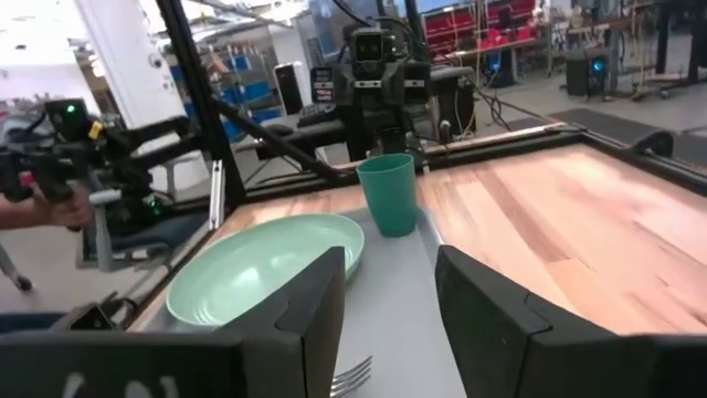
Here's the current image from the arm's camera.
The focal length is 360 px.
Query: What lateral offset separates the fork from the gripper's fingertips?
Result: Left 2.0 centimetres
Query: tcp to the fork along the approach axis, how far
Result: 12.7 centimetres
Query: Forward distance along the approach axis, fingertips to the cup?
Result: 36.5 centimetres
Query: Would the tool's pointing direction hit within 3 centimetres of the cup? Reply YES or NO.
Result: NO
